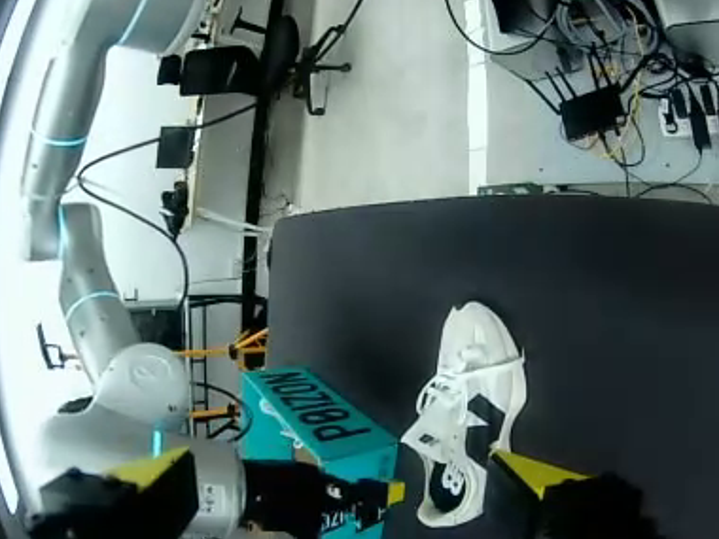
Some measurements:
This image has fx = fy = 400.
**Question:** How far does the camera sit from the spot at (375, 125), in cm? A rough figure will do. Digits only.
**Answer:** 209

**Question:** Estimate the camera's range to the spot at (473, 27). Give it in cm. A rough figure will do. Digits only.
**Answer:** 146

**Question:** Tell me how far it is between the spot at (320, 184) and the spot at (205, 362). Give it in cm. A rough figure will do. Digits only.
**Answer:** 183

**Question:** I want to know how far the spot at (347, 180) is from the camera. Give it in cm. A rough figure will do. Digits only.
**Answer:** 232

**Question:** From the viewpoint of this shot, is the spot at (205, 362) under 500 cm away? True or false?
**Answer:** true

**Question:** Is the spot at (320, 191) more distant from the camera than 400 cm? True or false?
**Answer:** false

